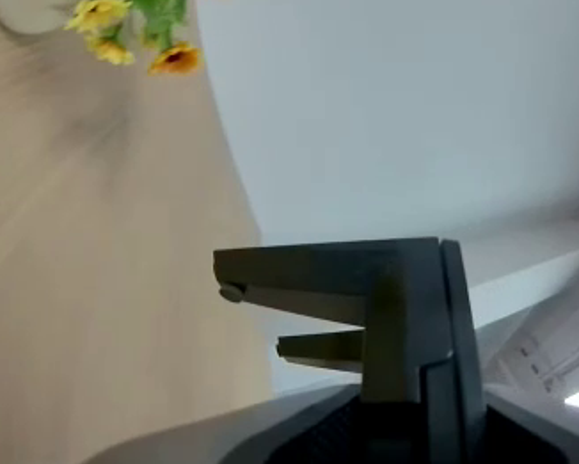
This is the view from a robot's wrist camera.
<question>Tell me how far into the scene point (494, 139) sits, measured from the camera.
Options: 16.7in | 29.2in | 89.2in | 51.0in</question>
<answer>29.2in</answer>
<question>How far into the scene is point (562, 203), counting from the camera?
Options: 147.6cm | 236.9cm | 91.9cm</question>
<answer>91.9cm</answer>
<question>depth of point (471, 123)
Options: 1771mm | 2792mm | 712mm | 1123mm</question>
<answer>712mm</answer>
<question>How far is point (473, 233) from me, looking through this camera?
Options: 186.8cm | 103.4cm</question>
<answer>103.4cm</answer>
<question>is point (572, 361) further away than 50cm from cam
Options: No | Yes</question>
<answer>Yes</answer>
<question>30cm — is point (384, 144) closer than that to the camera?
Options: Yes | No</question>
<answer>No</answer>
